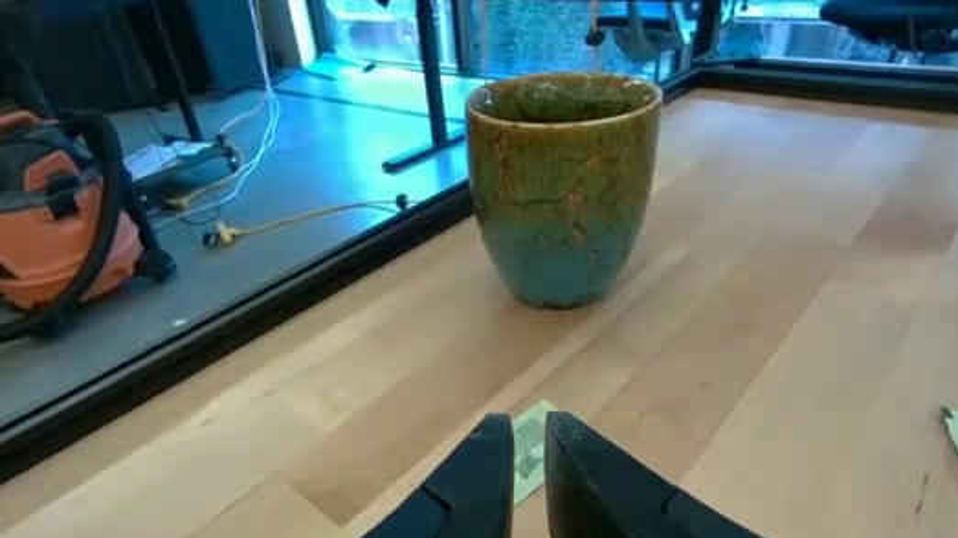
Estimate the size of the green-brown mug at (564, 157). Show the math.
Physical size: about 13.7 cm
Edges: (564, 74), (564, 307)
Size in pixels = 307 - 74 = 233 px
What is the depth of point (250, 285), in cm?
227.0
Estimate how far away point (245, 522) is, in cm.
24.5
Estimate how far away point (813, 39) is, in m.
2.979
